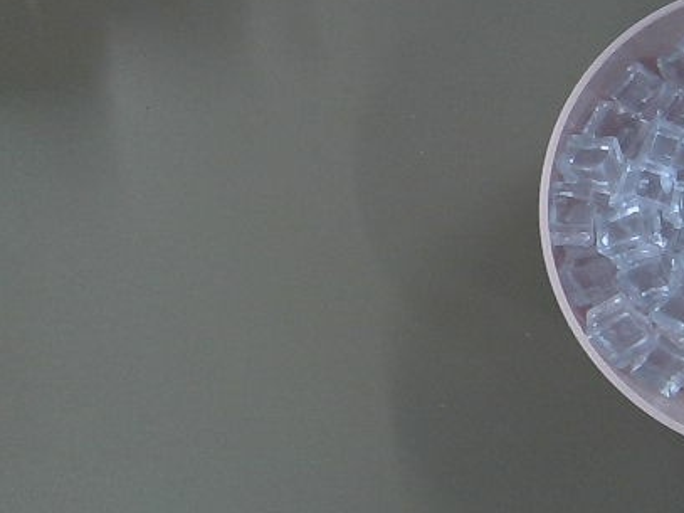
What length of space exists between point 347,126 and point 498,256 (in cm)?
10.8

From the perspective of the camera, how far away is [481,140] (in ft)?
1.38

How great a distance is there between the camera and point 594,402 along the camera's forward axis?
40.6 centimetres

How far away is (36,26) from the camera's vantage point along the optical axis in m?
0.45

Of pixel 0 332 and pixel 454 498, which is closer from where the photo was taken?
pixel 454 498

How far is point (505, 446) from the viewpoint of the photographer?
40.8 cm

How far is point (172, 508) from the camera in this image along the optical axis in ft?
1.38

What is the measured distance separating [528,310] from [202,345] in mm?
174

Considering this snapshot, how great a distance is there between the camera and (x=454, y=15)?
1.393 feet

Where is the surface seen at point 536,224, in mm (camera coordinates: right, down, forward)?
(104, -17, 414)

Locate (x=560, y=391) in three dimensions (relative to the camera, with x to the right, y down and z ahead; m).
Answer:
(0.114, 0.070, 0.408)

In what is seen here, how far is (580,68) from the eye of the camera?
418 mm

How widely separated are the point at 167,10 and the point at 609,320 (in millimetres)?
290

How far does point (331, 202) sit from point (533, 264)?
113 mm

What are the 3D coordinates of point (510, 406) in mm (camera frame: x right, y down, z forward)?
(88, 78, 410)

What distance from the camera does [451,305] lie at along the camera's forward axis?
41.5cm

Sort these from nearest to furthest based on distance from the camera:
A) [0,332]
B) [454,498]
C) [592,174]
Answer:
[592,174] < [454,498] < [0,332]

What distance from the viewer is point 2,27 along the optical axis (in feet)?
1.47

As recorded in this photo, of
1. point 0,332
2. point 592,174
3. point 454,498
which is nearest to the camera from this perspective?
point 592,174

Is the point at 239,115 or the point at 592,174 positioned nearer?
the point at 592,174

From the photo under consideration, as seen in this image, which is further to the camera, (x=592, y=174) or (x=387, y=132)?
(x=387, y=132)

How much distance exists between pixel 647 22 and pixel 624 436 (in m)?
0.21

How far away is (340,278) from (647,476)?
188 mm
